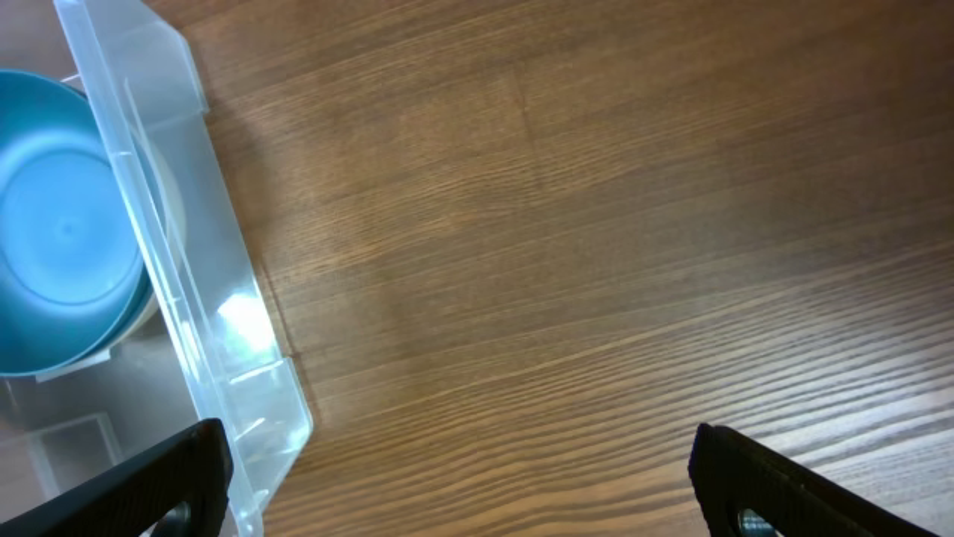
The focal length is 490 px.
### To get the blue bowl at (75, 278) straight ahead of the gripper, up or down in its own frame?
Down

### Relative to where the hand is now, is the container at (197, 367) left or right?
Left

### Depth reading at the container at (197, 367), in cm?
27.5 cm

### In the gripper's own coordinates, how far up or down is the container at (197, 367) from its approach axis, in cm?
Down 9.5 cm

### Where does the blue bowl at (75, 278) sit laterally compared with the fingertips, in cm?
Left 30.8 cm

